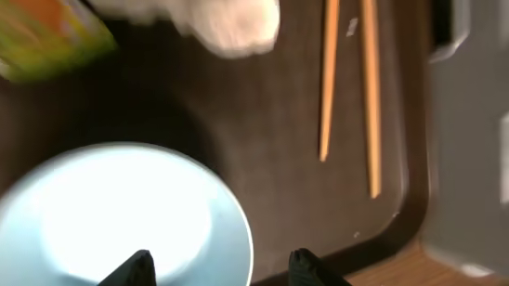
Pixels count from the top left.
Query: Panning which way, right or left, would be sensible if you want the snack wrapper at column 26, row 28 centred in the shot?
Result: Left.
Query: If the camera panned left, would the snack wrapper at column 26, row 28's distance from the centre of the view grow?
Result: No.
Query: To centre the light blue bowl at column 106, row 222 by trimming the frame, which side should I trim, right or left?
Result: Right.
